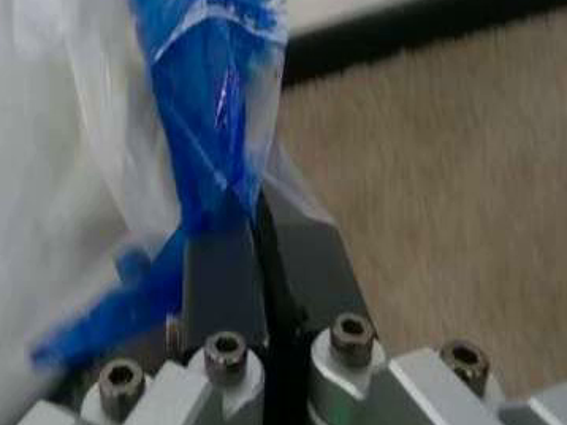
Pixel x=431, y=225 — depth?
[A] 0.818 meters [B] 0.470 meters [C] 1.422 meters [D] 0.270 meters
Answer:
B
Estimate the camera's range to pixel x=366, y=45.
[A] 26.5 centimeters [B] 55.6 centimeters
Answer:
B
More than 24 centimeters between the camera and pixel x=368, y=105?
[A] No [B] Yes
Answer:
B
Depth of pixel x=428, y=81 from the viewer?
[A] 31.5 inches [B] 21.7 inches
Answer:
B
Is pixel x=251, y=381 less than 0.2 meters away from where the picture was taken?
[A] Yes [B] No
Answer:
A
